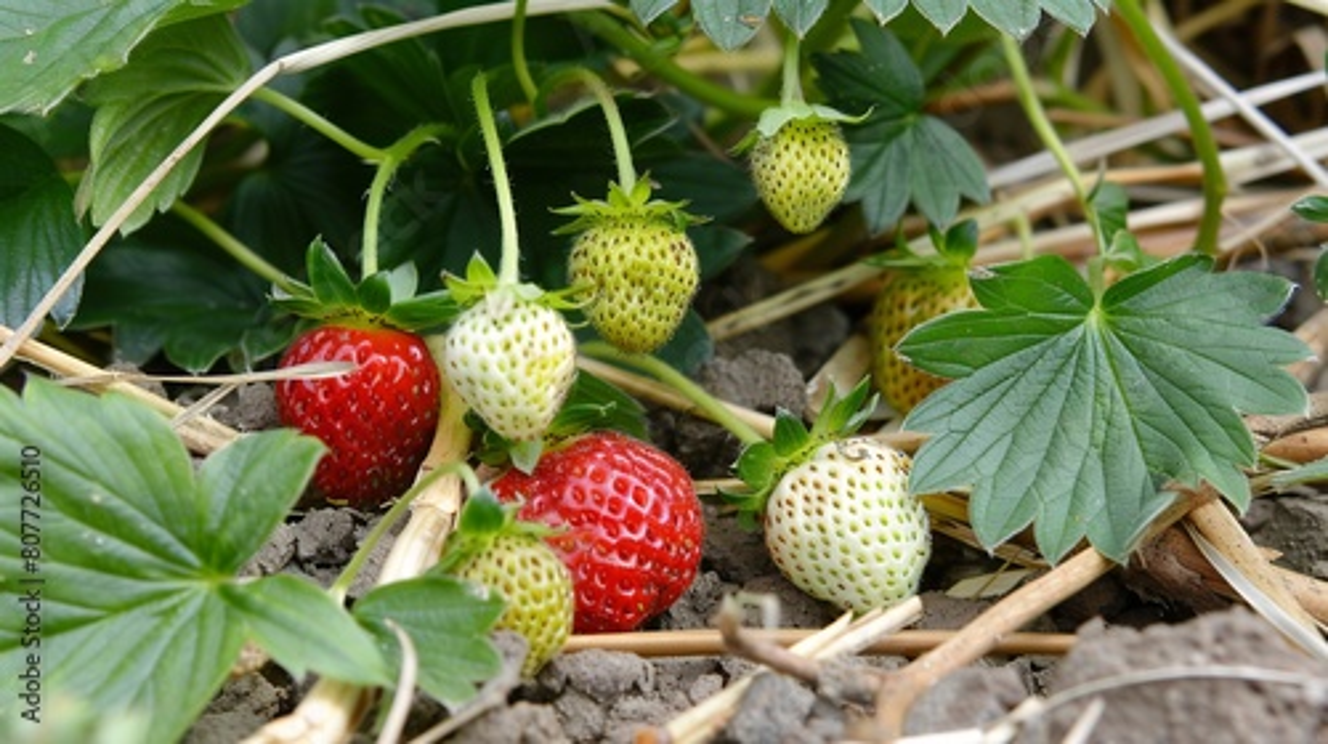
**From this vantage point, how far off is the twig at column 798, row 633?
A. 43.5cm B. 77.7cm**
A

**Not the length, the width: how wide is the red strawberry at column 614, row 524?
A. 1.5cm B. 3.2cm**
B

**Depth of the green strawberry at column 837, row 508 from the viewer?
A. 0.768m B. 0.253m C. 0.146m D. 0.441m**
D

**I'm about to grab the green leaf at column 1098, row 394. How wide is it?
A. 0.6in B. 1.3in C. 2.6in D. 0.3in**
C

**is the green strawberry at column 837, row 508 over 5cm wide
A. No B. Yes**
A

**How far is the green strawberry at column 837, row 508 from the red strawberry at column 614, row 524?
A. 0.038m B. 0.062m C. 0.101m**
A

